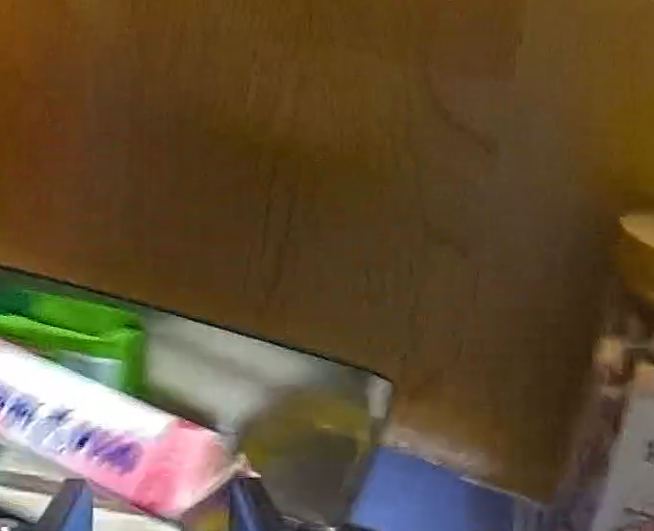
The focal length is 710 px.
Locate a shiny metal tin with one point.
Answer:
(322, 430)

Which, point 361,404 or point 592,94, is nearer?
point 361,404

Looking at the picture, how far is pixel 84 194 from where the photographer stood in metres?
0.375

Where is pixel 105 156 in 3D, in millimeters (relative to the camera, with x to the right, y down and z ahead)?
(-114, -59, 363)

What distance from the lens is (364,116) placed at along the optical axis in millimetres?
323

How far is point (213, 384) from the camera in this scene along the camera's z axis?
0.860 feet

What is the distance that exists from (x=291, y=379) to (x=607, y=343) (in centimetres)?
12.3

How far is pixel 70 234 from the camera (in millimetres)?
386

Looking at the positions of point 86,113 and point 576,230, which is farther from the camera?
point 86,113

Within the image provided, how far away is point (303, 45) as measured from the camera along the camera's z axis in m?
0.317

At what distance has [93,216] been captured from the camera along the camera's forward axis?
1.245ft

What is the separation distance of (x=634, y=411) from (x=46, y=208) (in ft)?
1.037

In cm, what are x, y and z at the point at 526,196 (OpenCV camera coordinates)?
(9.1, -3.2, 31.9)

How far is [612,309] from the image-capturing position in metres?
0.270

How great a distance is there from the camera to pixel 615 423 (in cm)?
25.1

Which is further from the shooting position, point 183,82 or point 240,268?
point 240,268

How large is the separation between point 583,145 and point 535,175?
27 millimetres
